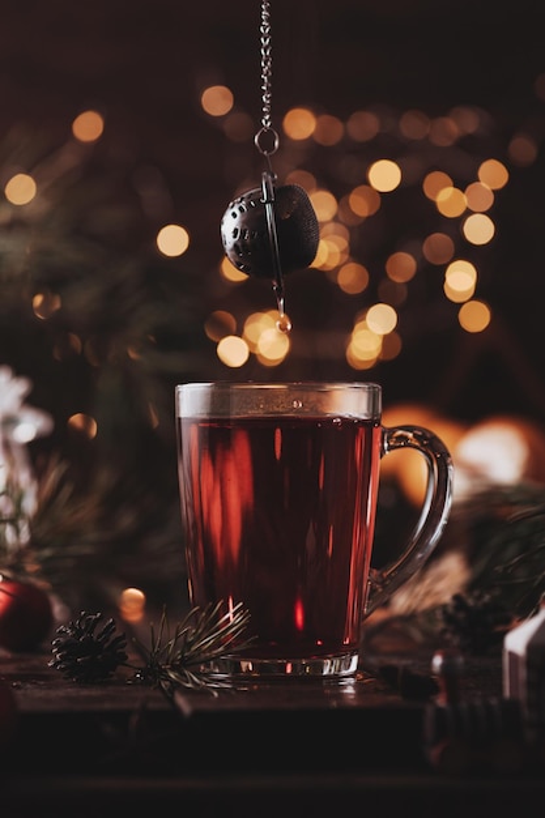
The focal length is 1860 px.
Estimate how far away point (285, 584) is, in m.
0.683
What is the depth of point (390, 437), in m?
0.721
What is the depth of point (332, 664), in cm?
68.5
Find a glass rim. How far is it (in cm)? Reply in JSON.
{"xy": [282, 386], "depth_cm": 68.7}
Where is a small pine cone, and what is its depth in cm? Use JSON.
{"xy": [88, 648], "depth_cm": 67.9}
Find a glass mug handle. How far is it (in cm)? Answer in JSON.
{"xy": [426, 515], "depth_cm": 71.9}
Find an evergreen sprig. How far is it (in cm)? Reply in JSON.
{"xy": [161, 652], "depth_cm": 67.9}
